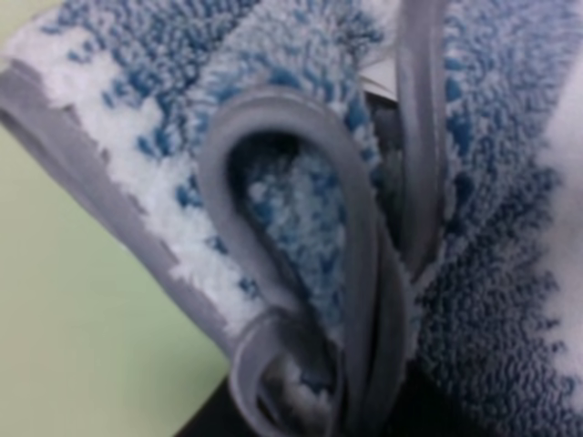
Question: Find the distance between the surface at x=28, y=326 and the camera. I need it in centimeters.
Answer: It's about 19.1 cm away.

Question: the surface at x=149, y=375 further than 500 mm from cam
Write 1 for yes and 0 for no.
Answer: 0

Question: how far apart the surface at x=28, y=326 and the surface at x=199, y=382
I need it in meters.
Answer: Estimated: 0.062 m.

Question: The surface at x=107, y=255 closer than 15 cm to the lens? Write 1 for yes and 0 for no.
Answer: 0

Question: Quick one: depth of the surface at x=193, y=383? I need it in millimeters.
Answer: It's about 200 mm away.

